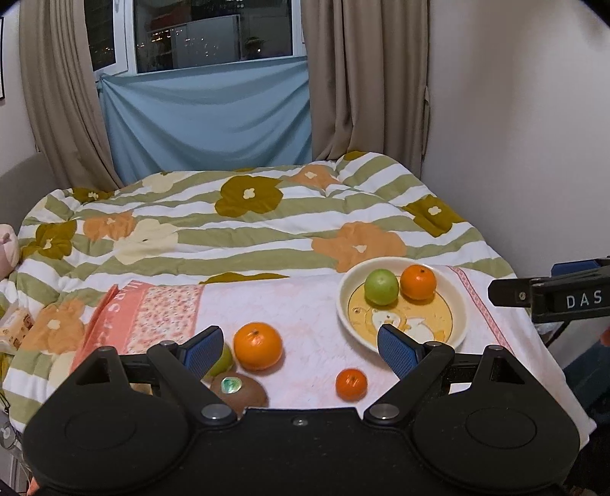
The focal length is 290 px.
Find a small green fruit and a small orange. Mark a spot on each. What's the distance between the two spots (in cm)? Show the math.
Small green fruit: at (382, 288), depth ≈ 38.8 cm
Small orange: at (418, 281), depth ≈ 39.5 cm
Gap across the image ≈ 6.0 cm
Depth gap = 39.5 − 38.8 = 0.7 cm
Straight-line distance = √(gap across the image² + depth gap²) = √(6.0² + 0.7²) = 6.0 cm
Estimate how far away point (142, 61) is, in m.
1.044
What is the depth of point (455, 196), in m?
1.215
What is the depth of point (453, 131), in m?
1.093
